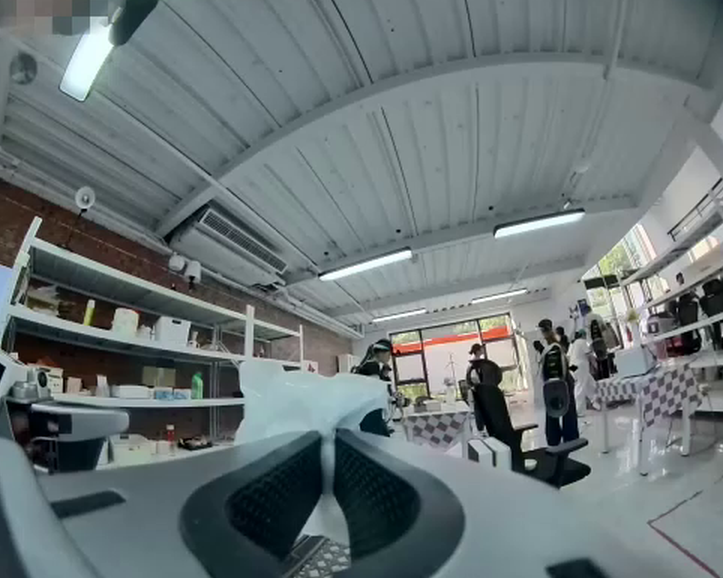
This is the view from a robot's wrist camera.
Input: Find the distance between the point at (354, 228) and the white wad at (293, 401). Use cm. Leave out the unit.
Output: 272
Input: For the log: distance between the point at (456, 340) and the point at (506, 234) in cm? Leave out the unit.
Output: 348
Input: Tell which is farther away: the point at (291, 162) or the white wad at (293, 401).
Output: point at (291, 162)
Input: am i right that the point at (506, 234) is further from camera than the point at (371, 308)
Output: no
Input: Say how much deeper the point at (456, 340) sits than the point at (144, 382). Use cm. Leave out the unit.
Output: 408
